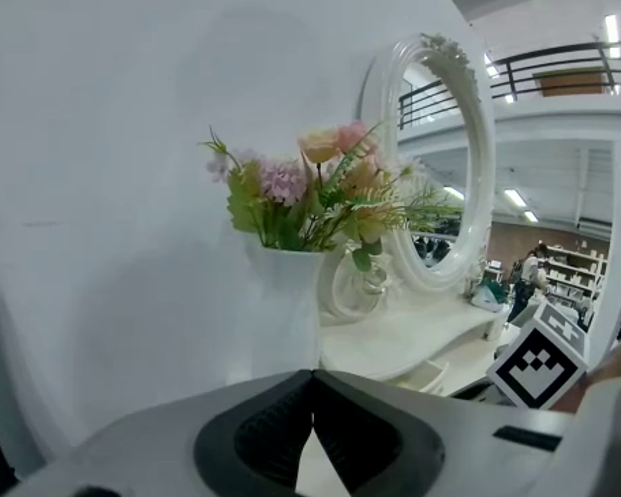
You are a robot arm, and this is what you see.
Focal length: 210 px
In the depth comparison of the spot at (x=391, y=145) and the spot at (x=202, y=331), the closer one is the spot at (x=202, y=331).
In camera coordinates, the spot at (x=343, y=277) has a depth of 339 millimeters.
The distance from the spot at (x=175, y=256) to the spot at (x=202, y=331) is 121 millimeters.
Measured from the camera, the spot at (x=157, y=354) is 249 millimeters away.
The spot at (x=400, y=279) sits 413 millimeters from the camera.
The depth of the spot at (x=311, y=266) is 219 millimeters.
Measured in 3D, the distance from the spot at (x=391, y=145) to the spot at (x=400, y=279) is 264 millimeters.
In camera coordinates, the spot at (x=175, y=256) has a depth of 254 millimeters.
